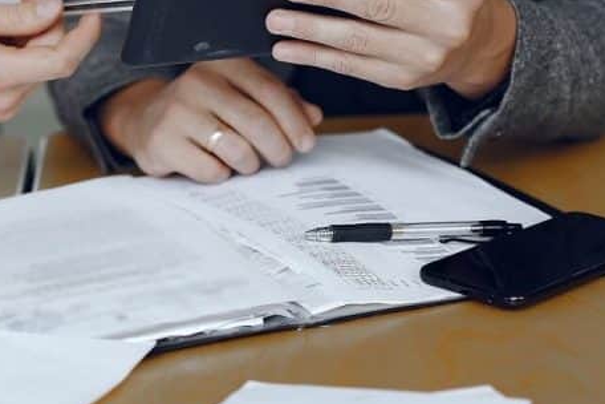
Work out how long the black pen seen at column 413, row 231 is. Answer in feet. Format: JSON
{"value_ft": 0.4}
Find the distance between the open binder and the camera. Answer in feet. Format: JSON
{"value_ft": 3.9}
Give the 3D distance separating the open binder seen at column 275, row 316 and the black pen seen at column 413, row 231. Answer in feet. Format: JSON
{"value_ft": 0.5}
